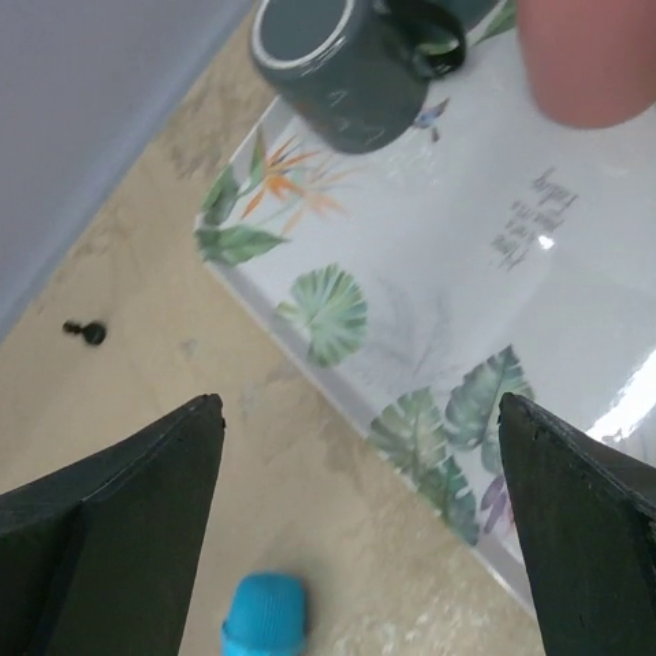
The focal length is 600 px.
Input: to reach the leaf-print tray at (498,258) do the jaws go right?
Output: yes
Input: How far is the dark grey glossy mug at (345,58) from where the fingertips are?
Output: 10.2 in
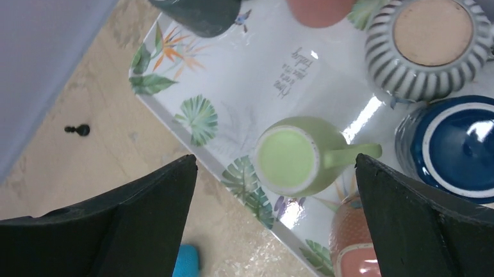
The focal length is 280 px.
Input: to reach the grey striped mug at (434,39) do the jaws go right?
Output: yes
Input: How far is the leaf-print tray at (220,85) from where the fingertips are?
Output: 9.7 in
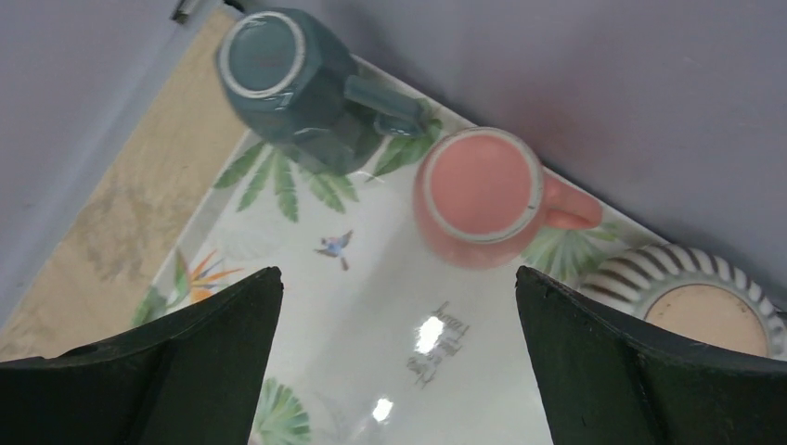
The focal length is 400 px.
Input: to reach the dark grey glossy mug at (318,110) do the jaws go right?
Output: no
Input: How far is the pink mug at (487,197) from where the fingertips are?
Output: 2.9 in
